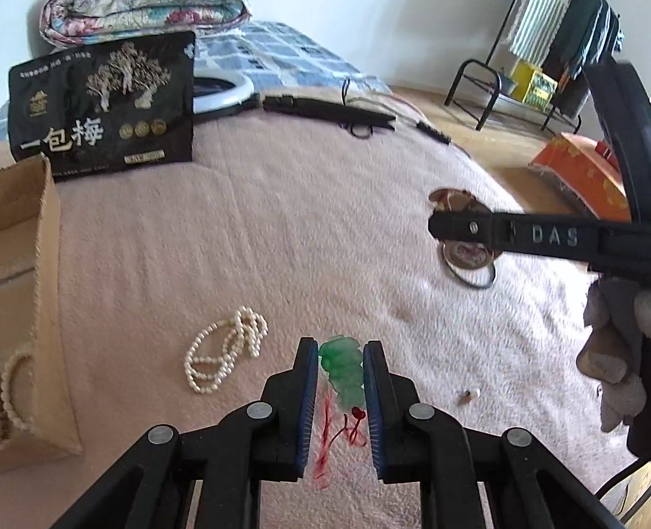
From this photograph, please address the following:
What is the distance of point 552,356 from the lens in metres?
0.261

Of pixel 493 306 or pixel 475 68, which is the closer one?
pixel 493 306

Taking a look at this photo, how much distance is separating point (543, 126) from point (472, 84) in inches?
43.58

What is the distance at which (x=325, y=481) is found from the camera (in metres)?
0.165

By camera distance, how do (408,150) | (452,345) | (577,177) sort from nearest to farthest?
1. (452,345)
2. (408,150)
3. (577,177)

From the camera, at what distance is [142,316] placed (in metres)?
0.207

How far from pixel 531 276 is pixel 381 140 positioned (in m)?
0.295

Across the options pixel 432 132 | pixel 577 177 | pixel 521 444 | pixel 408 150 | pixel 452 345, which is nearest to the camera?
pixel 521 444

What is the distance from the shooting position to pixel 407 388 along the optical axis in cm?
8.8

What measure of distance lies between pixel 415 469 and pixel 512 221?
10.4cm

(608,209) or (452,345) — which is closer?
(452,345)

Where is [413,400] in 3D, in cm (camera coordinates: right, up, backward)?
(2.5, -3.8, -8.3)

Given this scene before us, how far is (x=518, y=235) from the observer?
11.7cm

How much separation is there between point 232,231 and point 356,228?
0.119m

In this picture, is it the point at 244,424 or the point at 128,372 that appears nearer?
the point at 244,424

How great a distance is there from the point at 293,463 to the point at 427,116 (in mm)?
1788

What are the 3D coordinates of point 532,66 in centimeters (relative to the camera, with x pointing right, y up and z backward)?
(137.4, 134.3, -152.6)

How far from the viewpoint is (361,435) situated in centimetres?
18.8

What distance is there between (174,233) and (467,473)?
0.275 meters

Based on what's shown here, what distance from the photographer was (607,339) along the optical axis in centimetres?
11.7

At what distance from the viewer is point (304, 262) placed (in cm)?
27.3

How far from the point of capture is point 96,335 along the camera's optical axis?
7.34 inches

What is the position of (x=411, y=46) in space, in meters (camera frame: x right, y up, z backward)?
(0.509, 1.330, -1.594)
